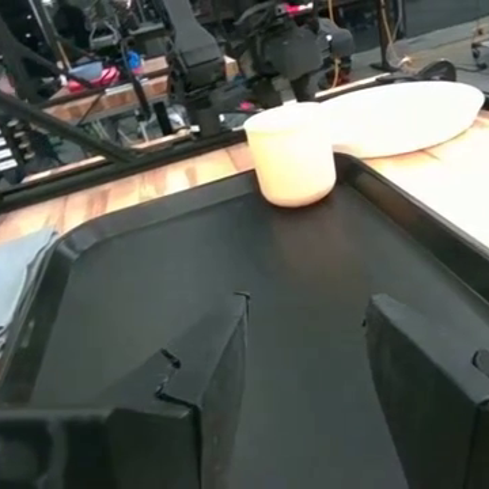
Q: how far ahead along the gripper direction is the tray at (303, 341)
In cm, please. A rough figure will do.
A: Roughly 17 cm.
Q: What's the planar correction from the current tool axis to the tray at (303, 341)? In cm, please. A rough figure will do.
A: 1 cm right / 12 cm down.
